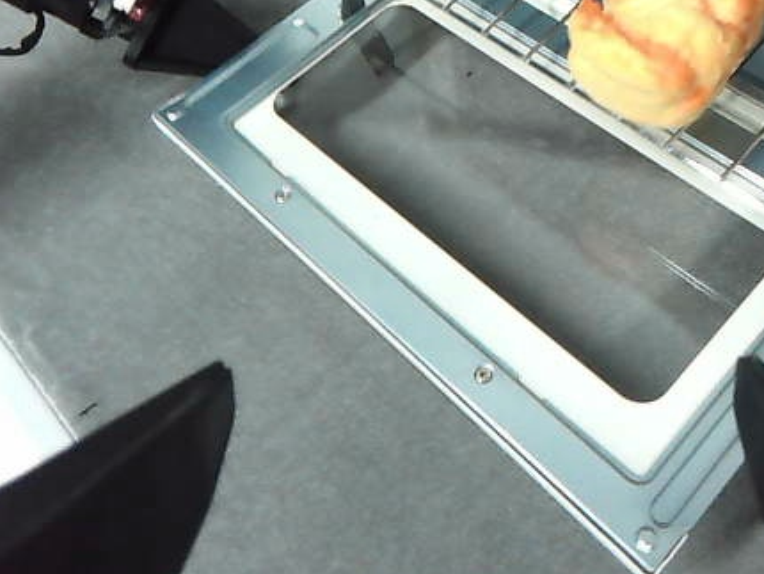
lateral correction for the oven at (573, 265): right
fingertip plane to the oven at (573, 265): 0.222 m
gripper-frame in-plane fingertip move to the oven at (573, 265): right 0.040 m, down 0.090 m
